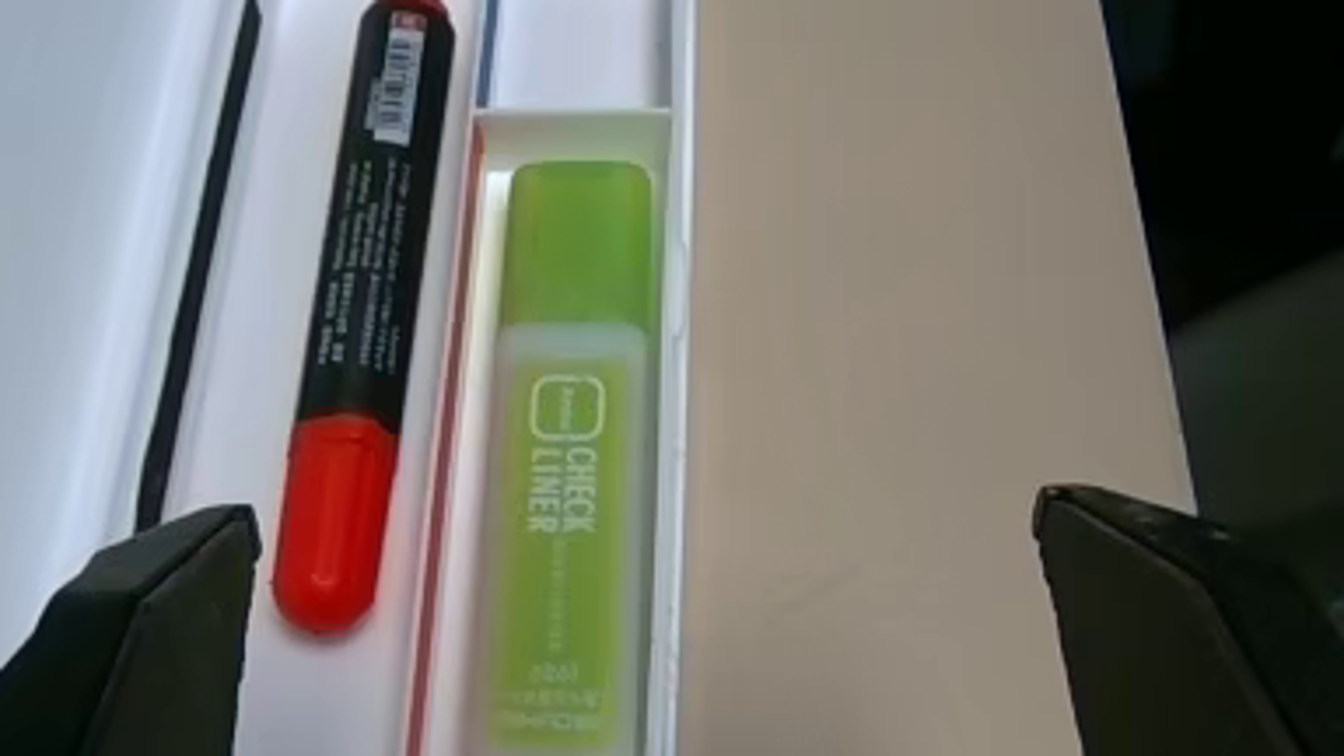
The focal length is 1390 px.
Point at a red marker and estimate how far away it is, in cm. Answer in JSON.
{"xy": [407, 43], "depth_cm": 25.0}
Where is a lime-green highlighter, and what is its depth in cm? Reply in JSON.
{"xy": [568, 411], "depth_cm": 22.0}
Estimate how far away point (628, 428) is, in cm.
22.0
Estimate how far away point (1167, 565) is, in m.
0.101
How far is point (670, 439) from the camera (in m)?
0.226
